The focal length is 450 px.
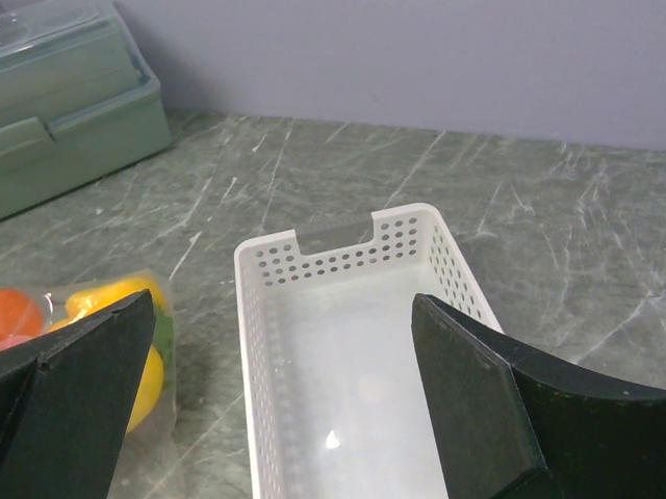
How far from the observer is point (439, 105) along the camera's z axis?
666 millimetres

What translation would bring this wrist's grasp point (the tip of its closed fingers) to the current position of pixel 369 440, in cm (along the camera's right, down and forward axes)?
(4.8, 15.0, 25.1)

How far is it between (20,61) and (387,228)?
509 mm

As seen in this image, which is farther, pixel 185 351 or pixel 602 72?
pixel 602 72

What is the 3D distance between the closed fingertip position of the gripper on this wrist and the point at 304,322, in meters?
0.342

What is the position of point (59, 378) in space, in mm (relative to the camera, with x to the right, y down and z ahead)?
(-56, 27, 88)

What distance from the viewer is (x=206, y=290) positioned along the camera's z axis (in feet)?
1.735

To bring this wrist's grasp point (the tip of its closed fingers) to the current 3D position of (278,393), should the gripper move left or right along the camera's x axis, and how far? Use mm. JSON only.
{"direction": "left", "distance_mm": 37}

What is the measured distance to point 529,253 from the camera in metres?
0.523

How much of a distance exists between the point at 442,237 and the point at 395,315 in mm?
96

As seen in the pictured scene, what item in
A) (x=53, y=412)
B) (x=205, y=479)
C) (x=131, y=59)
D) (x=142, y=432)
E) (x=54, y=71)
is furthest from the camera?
(x=131, y=59)

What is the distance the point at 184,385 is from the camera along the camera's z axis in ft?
1.479

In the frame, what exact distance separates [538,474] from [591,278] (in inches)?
19.00

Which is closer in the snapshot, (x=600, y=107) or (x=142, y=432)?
(x=142, y=432)

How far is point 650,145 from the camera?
0.618 m

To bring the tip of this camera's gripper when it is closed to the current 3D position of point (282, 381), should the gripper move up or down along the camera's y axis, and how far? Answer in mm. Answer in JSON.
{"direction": "down", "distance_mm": 112}

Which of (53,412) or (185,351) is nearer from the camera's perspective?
(53,412)

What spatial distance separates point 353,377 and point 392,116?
427 mm

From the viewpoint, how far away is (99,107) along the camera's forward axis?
0.617 meters

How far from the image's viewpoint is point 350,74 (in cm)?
66.9

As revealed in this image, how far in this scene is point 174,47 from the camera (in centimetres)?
72.2

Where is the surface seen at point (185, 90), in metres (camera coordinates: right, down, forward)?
(-0.263, -0.283, 0.784)

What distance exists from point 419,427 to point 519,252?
0.782 ft

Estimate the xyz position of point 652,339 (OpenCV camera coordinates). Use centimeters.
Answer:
(29.9, 8.5, 44.3)

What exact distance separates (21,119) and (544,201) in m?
0.693

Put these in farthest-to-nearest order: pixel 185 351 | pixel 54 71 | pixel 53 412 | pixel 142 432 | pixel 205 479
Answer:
pixel 54 71
pixel 185 351
pixel 142 432
pixel 205 479
pixel 53 412

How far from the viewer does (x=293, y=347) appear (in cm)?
46.7
